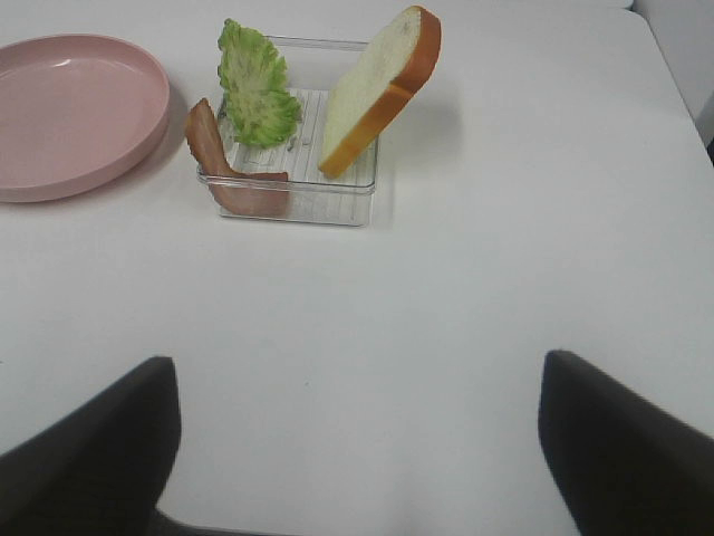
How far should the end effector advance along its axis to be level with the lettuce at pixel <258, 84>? 423 mm.
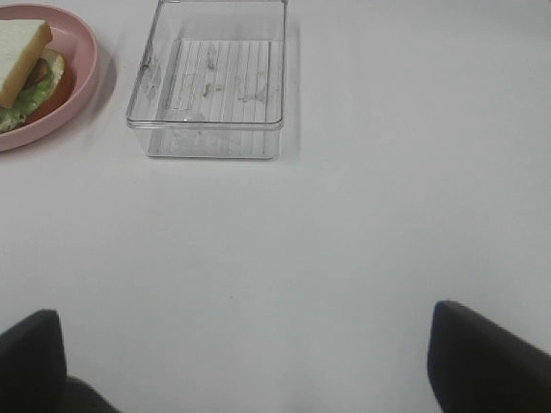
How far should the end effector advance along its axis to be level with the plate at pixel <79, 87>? 398 mm.
